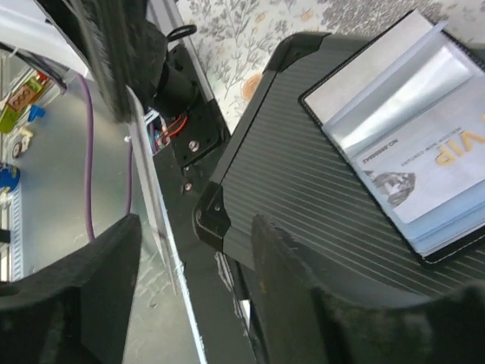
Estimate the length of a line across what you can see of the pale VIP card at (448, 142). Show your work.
Actual size: about 5.3 cm
Endpoints: (428, 110), (475, 184)
Size in pixels = sqrt((475 - 428)^2 + (184 - 110)^2) = 88 px
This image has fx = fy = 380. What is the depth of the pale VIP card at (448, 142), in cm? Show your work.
Distance from the camera = focal length * actual size / size in pixels = 380 * 5.3 / 88 = 22.9 cm
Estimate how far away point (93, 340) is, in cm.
7.9
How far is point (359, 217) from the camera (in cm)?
24.7
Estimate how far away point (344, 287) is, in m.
0.072
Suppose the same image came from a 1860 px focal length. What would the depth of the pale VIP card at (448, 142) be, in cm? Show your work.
Distance from the camera = focal length * actual size / size in pixels = 1860 * 5.3 / 88 = 112.0 cm
